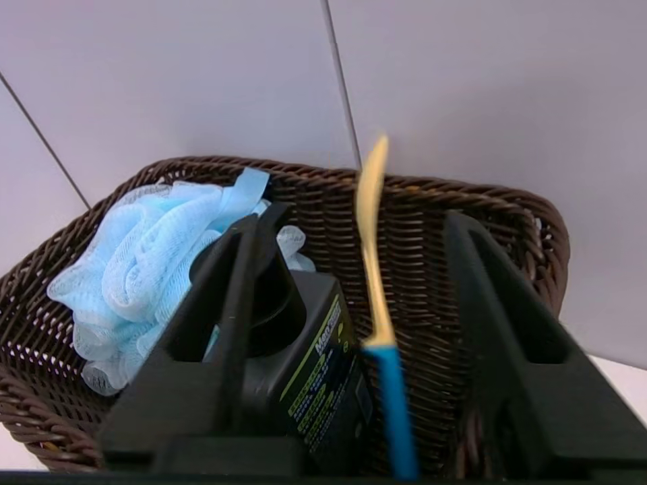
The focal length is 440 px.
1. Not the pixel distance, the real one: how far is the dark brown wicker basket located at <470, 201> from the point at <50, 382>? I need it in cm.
26.1
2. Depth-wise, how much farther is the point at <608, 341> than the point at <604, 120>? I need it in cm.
6.3
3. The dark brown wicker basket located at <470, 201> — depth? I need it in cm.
23.3
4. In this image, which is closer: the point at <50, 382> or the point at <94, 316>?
point at <94, 316>
